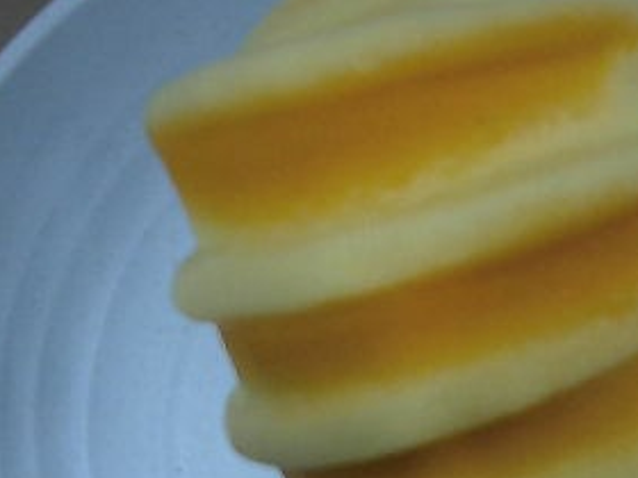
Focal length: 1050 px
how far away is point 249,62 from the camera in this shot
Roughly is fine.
0.11 m.

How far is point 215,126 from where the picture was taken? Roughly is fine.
0.11 m.

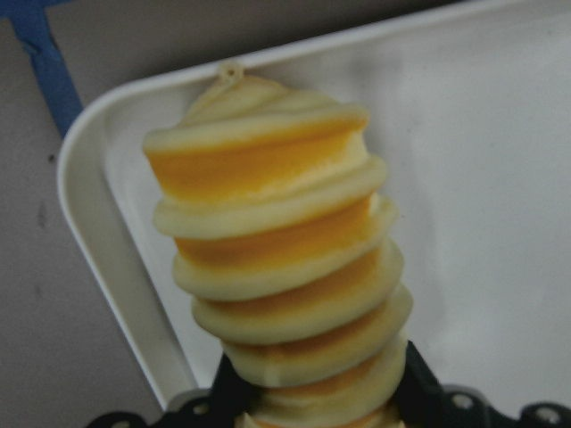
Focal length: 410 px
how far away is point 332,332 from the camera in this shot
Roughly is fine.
0.11 m.

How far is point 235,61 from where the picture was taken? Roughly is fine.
0.11 m.

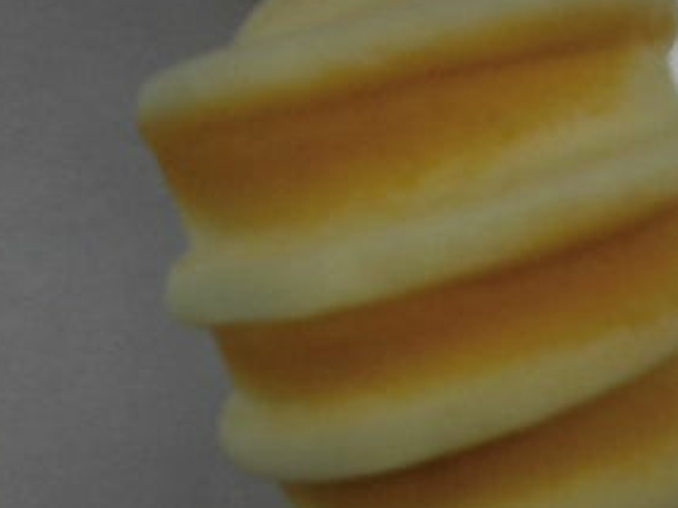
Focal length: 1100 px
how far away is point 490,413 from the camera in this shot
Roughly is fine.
0.11 m.

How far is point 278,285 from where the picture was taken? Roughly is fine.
0.11 m.

